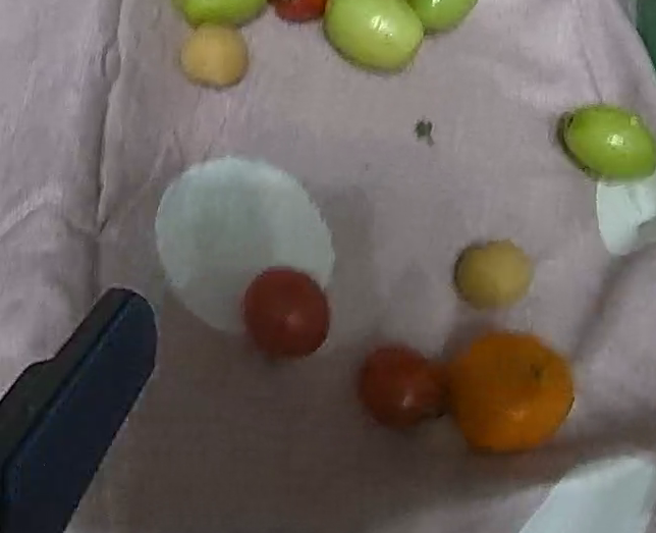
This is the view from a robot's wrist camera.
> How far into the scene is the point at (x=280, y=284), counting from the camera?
Estimated at 20.4 cm.
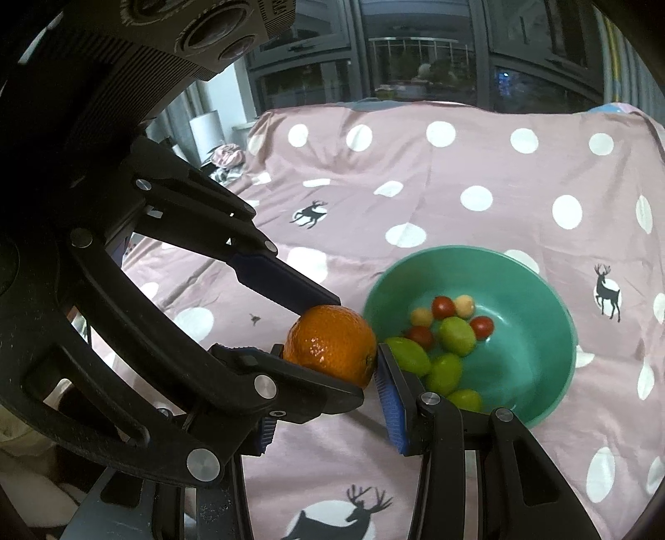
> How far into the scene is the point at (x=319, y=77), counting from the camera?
Estimated at 102.0 cm.
